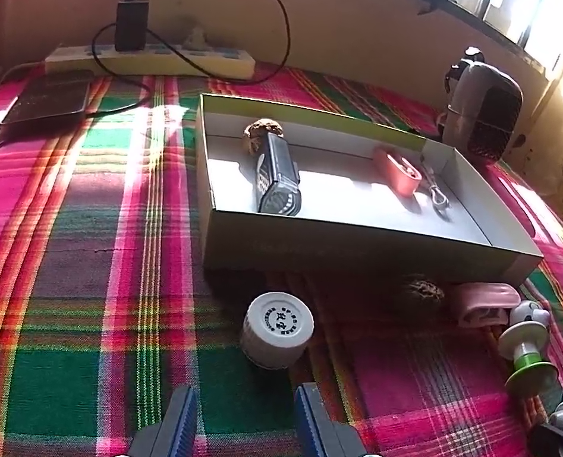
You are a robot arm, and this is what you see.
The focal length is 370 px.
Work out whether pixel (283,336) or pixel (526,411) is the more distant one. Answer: pixel (526,411)
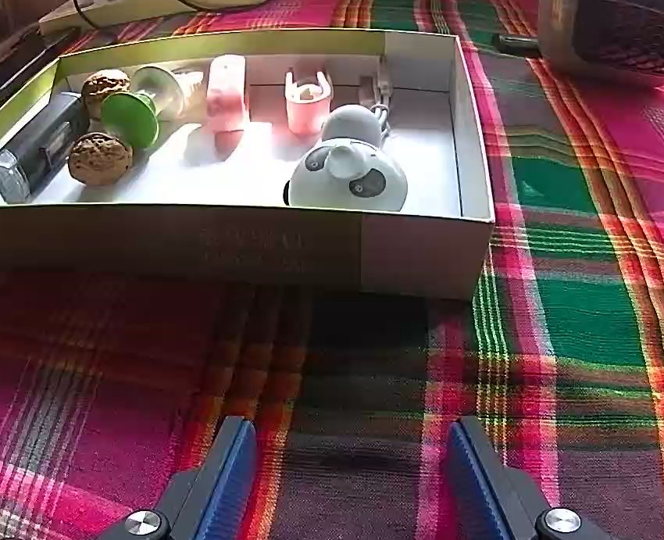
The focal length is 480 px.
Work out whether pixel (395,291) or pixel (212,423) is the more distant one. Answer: pixel (395,291)
